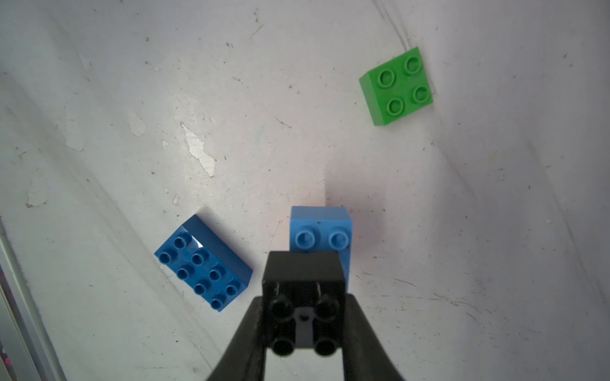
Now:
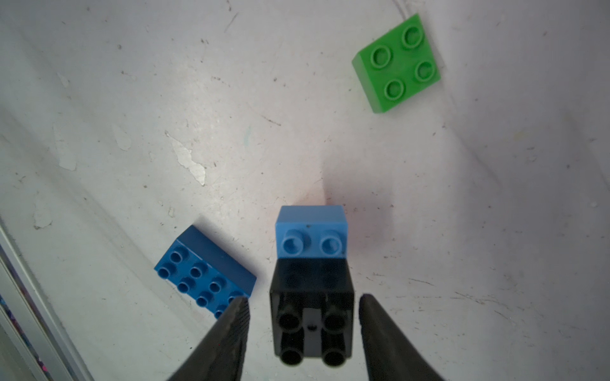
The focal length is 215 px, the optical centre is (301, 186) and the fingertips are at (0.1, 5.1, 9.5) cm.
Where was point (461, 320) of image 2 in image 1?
[437, 320]
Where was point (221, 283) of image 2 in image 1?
[221, 271]
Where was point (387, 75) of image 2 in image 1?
[390, 94]
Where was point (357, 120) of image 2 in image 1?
[360, 130]
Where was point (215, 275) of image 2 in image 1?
[216, 263]
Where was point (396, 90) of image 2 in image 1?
[396, 108]
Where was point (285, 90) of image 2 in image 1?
[299, 97]
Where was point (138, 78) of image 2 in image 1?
[161, 70]
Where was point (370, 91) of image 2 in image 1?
[374, 106]
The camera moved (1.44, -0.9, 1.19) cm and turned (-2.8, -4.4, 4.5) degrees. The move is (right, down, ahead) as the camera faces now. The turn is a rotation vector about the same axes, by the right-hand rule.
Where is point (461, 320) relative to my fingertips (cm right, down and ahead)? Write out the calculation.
Same point in image 1: (437, 320)
Lens distortion: small
Corrected for the turn = (437, 320) rotated by (2.8, 4.4, -4.5) degrees = (467, 301)
Shift in y = 301 - 320 = -19 px
Pixels from centre = 301 - 186 = 115 px
Depth = (focal length * move down - pixels from centre * move ahead) / shift = (215 * (-0.9) - 115 * 1.19) / (-19) = (-193.5 - 136.85) / (-19) = -330.35 / (-19) = 17.4 cm
Right of the camera: about 13.0 cm
Down from the camera: about 10.2 cm
From the fingertips = (right, down, depth) - fingertips = (13.0, 10.2, 17.4) - (0.1, 5.1, 9.5) = (12.9, 5.1, 7.9) cm
Would the fingertips close on that exact spot? no
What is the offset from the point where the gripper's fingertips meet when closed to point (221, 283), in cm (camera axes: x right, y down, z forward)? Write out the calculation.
Same point in image 1: (221, 271)
Lens distortion: small
Corrected for the turn = (221, 271) rotated by (2.8, 4.4, -4.5) degrees = (247, 262)
Shift in x = 247 - 221 = 26 px
Pixels from centre = 247 - 301 = -54 px
Depth = (focal length * move right - pixels from centre * move ahead) / shift = (215 * 1.44 - (-54) * 1.19) / 26 = (309.6 - (-64.26)) / 26 = 373.86 / 26 = 14.4 cm
Right of the camera: about -5.3 cm
Down from the camera: about 6.1 cm
From the fingertips = (right, down, depth) - fingertips = (-5.3, 6.1, 14.4) - (0.1, 5.1, 9.5) = (-5.4, 1.0, 4.9) cm
Would the fingertips close on that exact spot? no
